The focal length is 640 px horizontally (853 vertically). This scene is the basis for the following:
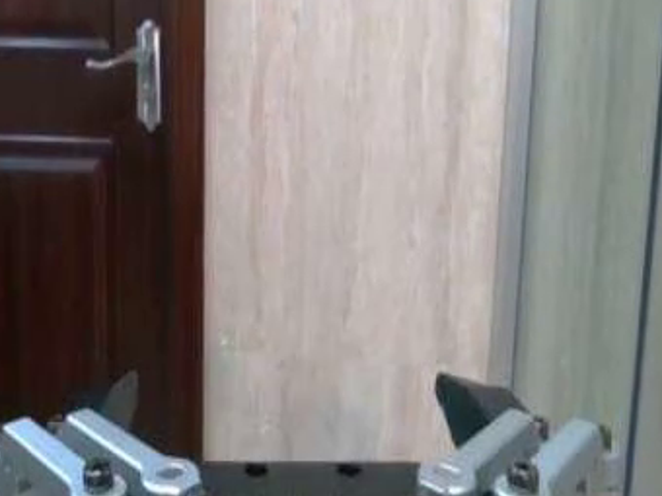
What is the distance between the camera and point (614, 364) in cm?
82.4

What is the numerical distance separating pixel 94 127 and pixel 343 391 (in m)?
0.582

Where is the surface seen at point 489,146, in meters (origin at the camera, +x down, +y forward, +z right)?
(-0.129, 1.095, 0.261)

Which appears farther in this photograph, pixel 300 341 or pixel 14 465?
pixel 300 341

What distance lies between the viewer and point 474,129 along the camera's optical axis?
1.089 m

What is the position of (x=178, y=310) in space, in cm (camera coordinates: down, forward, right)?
(7.9, 108.8, -26.4)

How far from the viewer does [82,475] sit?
0.127 m

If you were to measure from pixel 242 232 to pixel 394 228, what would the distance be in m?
0.259

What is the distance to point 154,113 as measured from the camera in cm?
113.3

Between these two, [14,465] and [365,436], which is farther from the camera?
[365,436]

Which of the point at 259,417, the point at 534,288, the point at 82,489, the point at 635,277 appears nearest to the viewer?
the point at 82,489

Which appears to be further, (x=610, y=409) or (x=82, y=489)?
(x=610, y=409)

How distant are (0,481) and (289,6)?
37.56 inches

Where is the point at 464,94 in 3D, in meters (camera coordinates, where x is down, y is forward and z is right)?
(-0.193, 1.079, 0.218)

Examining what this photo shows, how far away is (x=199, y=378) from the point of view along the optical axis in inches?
43.84

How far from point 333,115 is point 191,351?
38.9cm

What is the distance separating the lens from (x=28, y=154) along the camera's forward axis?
114.2 cm

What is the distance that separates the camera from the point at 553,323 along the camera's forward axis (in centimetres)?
97.6

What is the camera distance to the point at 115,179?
1.161 meters

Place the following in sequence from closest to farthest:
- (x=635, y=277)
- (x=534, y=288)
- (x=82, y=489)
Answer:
(x=82, y=489) → (x=635, y=277) → (x=534, y=288)

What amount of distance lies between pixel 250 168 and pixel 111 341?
1.311 ft

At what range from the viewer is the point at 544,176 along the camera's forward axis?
40.06 inches

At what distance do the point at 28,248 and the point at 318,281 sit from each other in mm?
561
